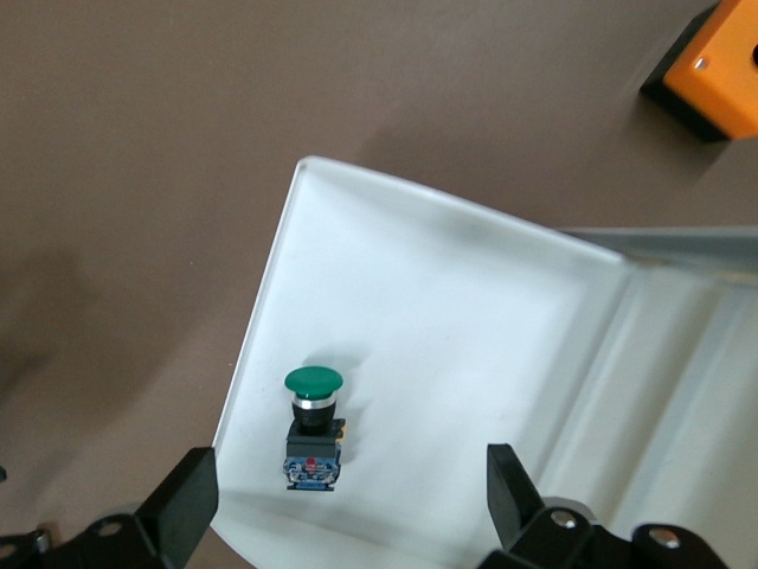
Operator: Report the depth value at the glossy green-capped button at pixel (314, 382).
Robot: 302 millimeters
